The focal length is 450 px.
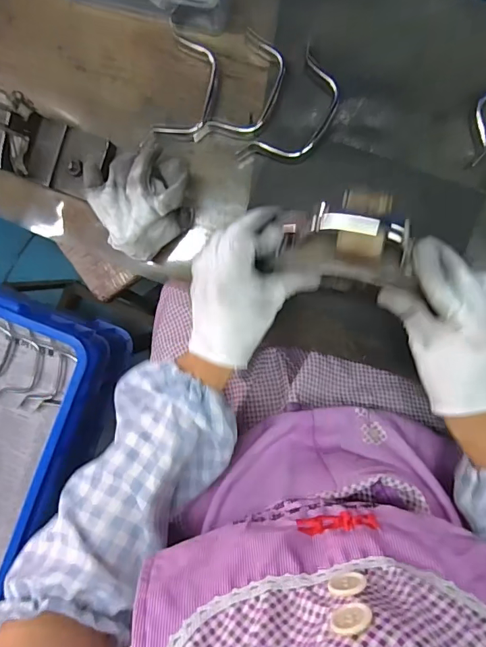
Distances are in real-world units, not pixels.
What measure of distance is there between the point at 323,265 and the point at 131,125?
0.251 metres

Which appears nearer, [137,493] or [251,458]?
[137,493]

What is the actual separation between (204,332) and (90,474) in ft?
0.497

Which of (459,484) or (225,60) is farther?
(225,60)

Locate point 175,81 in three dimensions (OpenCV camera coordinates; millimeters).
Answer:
(-68, -243, 448)

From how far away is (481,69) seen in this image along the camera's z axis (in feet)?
1.341

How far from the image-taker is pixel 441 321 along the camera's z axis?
0.360m

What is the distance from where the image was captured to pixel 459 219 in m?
0.422

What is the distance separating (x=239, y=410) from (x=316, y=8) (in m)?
0.411

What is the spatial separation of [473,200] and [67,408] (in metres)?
0.531

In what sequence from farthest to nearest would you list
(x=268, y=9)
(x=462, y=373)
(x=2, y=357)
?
(x=2, y=357), (x=268, y=9), (x=462, y=373)

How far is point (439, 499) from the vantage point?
1.248 feet

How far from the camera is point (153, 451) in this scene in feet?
1.200

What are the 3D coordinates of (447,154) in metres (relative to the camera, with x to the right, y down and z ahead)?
(0.194, -0.160, 0.425)

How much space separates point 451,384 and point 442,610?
183 millimetres

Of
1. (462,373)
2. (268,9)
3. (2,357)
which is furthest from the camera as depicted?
(2,357)

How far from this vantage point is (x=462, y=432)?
371 millimetres

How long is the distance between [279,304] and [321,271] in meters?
0.046

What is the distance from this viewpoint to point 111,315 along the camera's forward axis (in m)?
1.277

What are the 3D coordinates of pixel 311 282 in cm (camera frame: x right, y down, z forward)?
(5.7, -3.5, 37.4)

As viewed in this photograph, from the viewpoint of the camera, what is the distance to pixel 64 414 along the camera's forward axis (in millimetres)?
590

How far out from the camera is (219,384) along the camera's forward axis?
0.388 m
